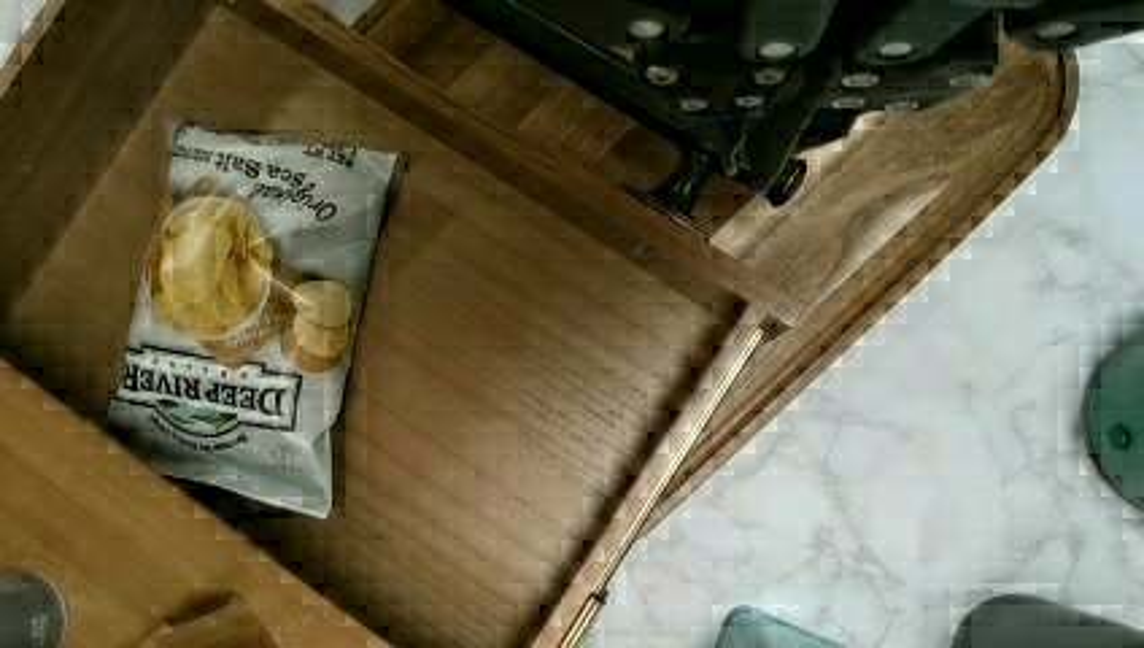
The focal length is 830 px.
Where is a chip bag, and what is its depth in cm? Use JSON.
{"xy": [260, 257], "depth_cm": 40.1}
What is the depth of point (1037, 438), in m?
0.435
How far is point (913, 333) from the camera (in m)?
0.445
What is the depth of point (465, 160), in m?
0.435
